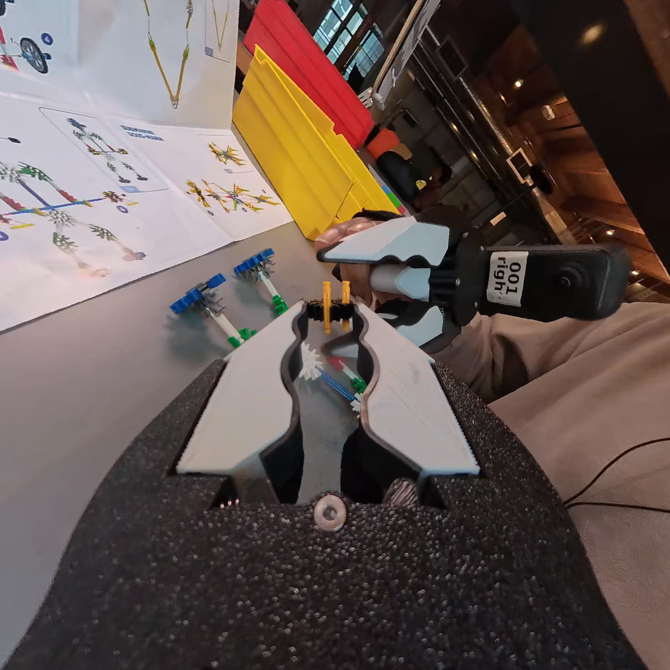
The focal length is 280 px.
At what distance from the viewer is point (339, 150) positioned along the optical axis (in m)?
0.579

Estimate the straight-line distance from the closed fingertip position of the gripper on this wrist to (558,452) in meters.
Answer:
0.263

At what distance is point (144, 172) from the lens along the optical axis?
0.785 ft

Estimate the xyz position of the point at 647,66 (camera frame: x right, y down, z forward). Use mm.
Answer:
(2954, -2539, 2654)

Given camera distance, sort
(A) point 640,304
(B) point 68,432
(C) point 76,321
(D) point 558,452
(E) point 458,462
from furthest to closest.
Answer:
(A) point 640,304 > (D) point 558,452 > (C) point 76,321 > (B) point 68,432 > (E) point 458,462

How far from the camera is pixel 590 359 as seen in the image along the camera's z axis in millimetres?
296

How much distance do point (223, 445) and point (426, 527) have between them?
0.048 meters

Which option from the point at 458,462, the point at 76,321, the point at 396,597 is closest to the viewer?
the point at 396,597

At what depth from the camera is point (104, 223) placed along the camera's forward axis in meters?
0.185

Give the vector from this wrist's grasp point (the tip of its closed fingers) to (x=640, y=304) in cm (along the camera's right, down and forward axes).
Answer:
(34.5, -2.0, 16.5)

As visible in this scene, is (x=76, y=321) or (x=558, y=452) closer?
(x=76, y=321)

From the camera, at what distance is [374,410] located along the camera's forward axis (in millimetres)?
78

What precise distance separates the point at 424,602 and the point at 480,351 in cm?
39.2

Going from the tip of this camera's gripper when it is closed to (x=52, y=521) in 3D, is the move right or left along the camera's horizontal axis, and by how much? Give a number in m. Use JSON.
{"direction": "left", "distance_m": 0.101}

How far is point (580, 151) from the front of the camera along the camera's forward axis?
4.550 m

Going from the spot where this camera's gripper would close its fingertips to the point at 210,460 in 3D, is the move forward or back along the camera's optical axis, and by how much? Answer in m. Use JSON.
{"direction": "back", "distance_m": 0.088}

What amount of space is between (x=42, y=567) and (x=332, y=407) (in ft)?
0.586

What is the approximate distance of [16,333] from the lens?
0.122 metres

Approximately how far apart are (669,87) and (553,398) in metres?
4.525

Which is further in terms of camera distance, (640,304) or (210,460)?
(640,304)

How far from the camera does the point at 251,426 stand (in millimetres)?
73

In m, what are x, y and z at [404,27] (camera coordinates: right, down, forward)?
(0.190, -0.837, 0.765)

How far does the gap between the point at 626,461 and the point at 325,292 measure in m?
0.277

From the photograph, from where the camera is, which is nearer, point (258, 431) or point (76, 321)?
point (258, 431)

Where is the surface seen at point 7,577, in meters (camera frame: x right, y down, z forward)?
(-0.103, 0.076, 0.088)

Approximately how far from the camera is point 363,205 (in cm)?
56.1

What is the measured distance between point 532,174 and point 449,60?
9.806 feet
